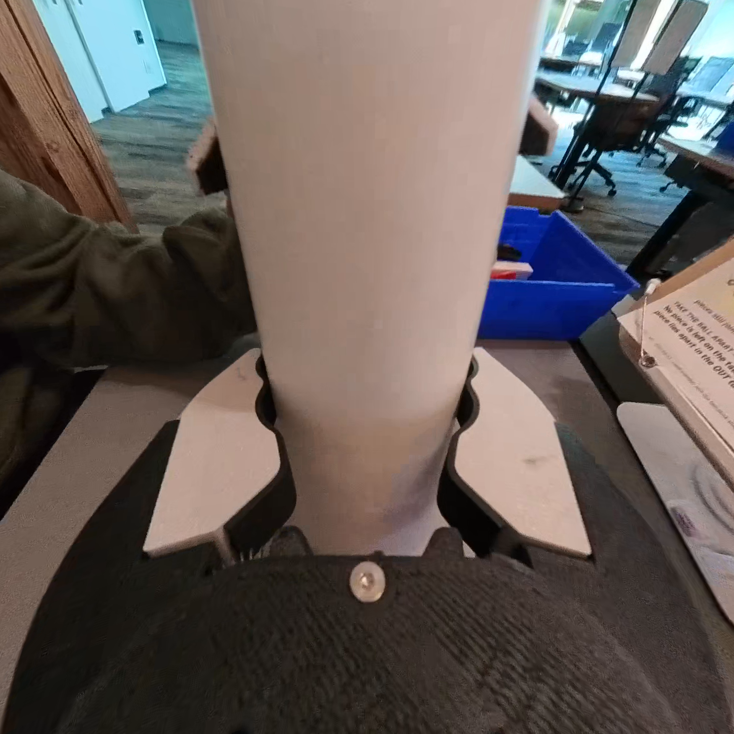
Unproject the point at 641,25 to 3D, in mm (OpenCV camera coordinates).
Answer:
(1636, -2036, 1834)

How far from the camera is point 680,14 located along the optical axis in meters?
1.851

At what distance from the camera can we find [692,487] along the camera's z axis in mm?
309

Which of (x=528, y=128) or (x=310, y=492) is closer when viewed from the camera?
(x=528, y=128)

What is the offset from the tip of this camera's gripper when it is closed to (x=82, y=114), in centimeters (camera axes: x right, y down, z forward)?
(-60.7, -53.1, 51.2)

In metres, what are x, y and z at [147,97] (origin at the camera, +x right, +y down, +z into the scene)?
(-2.667, -3.280, 3.746)

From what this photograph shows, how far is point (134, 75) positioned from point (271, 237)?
537.9cm

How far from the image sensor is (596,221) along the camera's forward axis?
2.611 m

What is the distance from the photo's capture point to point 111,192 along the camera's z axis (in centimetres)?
74.7

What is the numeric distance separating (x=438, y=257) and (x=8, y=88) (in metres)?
0.885

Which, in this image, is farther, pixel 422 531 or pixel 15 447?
pixel 15 447

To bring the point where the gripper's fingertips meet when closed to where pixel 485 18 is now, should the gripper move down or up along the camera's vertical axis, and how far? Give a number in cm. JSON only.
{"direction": "up", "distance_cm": 4.6}

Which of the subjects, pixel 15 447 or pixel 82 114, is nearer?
pixel 15 447

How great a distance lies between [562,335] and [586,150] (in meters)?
3.938

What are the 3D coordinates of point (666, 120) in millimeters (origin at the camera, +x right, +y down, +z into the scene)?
(3325, -2731, 3419)

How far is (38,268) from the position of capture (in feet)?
0.828

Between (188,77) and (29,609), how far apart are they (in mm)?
6129

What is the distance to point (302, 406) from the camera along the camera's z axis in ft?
0.303

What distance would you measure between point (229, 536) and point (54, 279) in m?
0.328

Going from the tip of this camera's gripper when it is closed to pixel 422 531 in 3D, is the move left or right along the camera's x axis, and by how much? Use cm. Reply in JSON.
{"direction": "right", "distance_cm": 2.3}

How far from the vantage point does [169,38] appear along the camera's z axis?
13.002 ft

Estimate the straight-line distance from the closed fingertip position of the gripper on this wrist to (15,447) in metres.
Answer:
0.329

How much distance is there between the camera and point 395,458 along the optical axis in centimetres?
9.9

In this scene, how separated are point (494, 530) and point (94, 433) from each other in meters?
0.360

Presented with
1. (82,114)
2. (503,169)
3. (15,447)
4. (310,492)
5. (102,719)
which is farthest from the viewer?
(82,114)

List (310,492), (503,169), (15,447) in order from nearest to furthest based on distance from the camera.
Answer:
1. (503,169)
2. (310,492)
3. (15,447)

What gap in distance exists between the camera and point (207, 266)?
0.905 feet
